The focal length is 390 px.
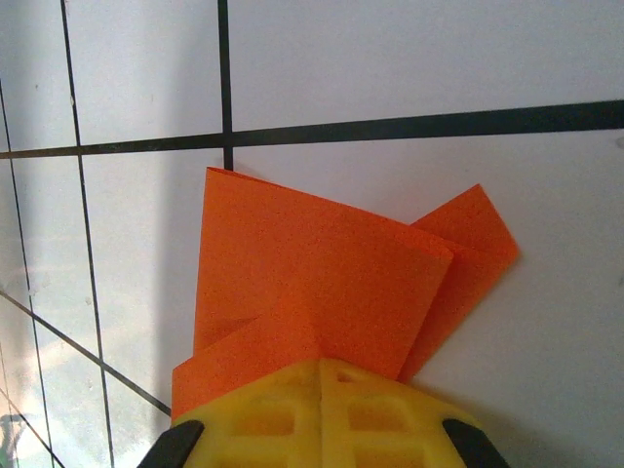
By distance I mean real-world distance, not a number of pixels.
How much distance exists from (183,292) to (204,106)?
0.06m

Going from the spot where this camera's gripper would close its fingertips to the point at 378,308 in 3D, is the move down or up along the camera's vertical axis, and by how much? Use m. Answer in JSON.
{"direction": "up", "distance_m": 0.020}

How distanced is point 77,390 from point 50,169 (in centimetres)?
12.1

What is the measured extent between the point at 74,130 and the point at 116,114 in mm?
40

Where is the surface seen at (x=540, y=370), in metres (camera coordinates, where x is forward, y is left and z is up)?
(0.064, -0.038, -0.022)

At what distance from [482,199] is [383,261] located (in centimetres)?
2.1

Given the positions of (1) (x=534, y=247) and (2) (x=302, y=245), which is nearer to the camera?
(1) (x=534, y=247)

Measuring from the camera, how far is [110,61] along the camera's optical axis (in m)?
0.14

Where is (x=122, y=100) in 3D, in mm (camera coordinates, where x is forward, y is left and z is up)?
(136, 68, 49)

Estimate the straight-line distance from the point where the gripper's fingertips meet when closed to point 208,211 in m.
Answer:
0.05

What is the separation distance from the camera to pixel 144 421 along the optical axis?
0.16m

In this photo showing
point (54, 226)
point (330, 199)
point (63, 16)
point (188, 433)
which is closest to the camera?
point (188, 433)

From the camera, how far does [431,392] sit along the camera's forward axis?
7.7 centimetres

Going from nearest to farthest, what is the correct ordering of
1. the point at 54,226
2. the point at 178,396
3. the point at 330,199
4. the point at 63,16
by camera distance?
the point at 330,199 → the point at 178,396 → the point at 63,16 → the point at 54,226

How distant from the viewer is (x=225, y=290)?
10.9 centimetres

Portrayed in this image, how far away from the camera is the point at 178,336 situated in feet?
0.44

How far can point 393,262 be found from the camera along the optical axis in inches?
2.92

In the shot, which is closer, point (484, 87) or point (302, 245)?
point (484, 87)

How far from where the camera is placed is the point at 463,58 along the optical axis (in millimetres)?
65

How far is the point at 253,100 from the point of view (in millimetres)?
96

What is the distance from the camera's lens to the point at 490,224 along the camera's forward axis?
65 millimetres

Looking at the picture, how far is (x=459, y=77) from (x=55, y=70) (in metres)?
0.18

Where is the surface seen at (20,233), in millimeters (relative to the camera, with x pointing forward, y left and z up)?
(236, 180, 3)

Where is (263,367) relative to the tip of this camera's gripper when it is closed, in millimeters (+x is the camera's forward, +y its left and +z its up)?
(9, 15, 0)

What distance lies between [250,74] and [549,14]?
6.4cm

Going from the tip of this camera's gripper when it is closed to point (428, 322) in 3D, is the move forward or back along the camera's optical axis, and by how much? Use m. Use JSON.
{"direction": "back", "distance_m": 0.019}

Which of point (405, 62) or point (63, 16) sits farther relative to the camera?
point (63, 16)
